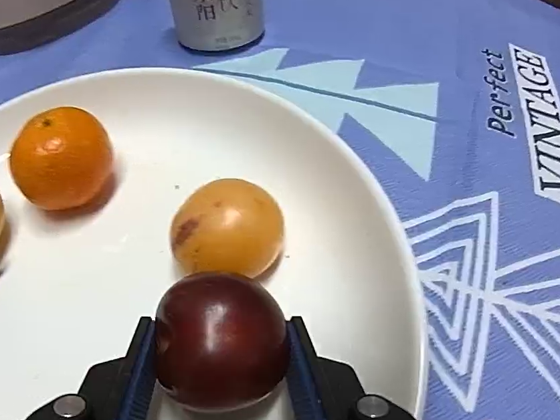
(1) Is the dark red plum located at (221, 340) small enough across to fit a 3 inches opening? (yes/no)
Solution: yes
